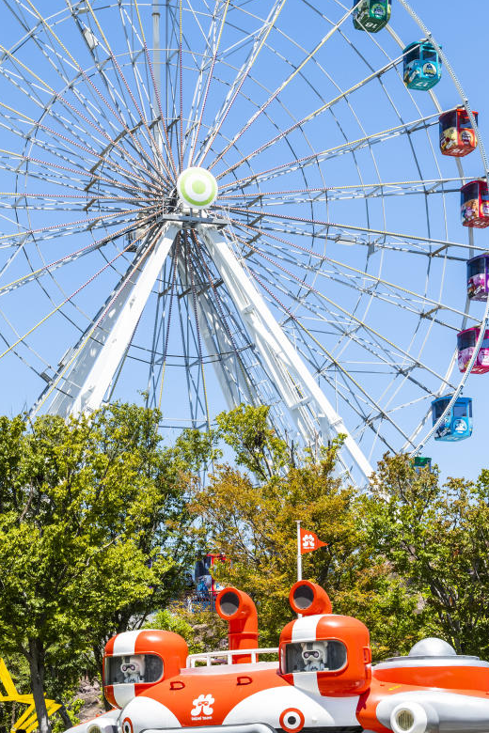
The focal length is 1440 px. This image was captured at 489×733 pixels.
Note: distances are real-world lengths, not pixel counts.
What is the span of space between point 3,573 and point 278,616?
249 inches

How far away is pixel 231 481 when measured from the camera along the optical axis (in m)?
35.8

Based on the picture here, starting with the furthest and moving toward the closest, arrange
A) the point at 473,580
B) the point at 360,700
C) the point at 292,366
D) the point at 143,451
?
the point at 143,451, the point at 292,366, the point at 473,580, the point at 360,700

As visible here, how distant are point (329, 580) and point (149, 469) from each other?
46.9 ft

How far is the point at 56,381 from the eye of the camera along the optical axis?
36.3 metres

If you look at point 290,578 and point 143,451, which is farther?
point 143,451

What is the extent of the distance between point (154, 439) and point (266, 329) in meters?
12.4

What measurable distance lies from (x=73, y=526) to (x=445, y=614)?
863 centimetres

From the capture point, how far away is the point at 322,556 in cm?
3436

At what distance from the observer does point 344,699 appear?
18.9 meters

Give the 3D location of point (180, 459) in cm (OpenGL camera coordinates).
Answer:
(-211, -304, -4719)

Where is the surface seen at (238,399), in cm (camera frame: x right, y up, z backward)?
(-17, -92, -3951)

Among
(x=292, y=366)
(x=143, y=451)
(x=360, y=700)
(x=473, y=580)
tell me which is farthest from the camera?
(x=143, y=451)

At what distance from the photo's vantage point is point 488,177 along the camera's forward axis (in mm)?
40332

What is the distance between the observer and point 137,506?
35551mm

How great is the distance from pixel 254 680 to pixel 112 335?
1809 centimetres

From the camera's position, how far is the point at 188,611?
47420 millimetres

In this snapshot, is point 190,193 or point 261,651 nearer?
point 261,651

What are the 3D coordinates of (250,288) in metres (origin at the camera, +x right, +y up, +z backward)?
(0.16, 2.04, -37.79)

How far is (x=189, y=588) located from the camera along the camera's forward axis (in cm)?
4620

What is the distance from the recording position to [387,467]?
3389cm

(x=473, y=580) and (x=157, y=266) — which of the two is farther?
(x=157, y=266)

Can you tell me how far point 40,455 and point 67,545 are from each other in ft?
7.88
